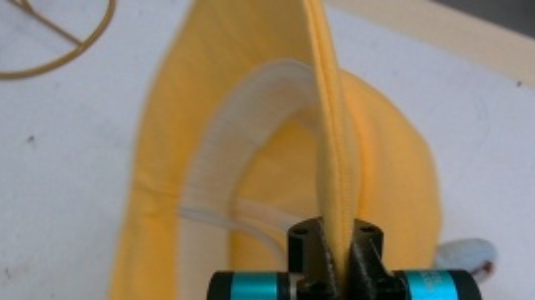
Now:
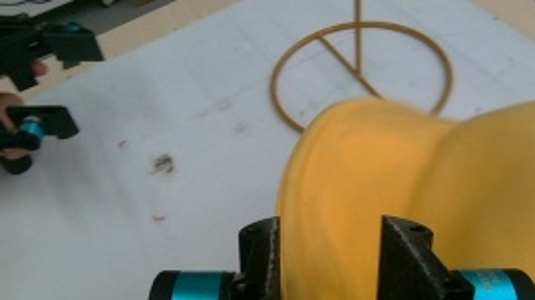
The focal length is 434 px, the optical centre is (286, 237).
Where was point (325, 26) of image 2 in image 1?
out of view
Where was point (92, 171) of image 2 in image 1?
out of view
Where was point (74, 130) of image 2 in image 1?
out of view
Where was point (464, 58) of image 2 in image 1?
out of view
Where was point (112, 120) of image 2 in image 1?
out of view
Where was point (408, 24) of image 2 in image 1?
out of view
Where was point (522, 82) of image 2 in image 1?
out of view
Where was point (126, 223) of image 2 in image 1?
out of view
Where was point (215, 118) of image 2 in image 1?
out of view
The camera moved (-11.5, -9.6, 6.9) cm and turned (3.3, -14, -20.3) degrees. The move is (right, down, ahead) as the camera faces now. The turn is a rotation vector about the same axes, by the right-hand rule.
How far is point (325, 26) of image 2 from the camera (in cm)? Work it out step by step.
Match in image 1: out of view, so can't triangulate
Estimated depth ~ 43.6 cm
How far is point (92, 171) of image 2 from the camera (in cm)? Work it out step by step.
Match in image 1: out of view, so can't triangulate
Estimated depth ~ 37.9 cm
